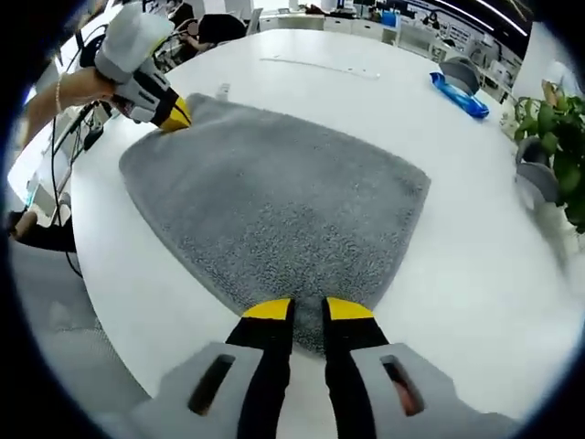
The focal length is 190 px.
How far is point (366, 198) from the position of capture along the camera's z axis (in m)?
0.151

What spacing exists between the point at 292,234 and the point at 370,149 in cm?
11.5

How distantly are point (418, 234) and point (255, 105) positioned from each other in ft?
0.851

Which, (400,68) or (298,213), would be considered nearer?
(298,213)

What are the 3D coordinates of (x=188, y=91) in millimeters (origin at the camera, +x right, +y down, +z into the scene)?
(-249, -270, 306)

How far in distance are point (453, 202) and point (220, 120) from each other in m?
0.290

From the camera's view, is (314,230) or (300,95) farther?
(300,95)

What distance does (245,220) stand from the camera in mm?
146

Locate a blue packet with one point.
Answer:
[460, 94]

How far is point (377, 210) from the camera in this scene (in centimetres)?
14.5

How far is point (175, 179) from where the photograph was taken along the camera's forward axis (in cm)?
16.8

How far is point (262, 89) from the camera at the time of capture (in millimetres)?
269

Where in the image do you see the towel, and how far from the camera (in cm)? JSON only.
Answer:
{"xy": [274, 192], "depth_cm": 15.4}

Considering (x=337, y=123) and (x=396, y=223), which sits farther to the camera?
(x=337, y=123)

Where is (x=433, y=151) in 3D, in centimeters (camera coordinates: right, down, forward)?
(16.7, -8.0, 19.7)

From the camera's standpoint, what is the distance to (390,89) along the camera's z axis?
0.277 meters

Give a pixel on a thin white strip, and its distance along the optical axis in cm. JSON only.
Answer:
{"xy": [320, 66], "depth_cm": 32.3}

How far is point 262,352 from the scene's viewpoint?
5.8 centimetres

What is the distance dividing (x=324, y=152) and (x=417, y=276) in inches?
5.41

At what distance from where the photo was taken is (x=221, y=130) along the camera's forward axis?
19.9 centimetres

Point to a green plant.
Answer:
(558,128)
